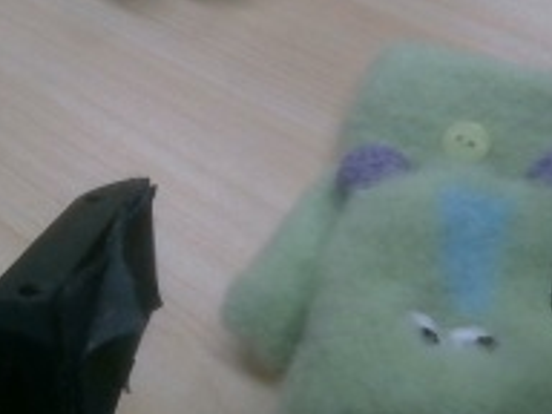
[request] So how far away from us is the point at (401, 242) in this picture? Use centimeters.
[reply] 12.8 centimeters.
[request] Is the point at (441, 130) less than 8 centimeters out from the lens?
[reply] nope
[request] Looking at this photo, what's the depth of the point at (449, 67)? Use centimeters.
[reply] The camera is 15.2 centimeters from the point at (449, 67).
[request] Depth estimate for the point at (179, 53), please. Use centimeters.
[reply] The point at (179, 53) sits about 19.2 centimeters away.
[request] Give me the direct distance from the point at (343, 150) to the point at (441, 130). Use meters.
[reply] Roughly 0.025 meters.
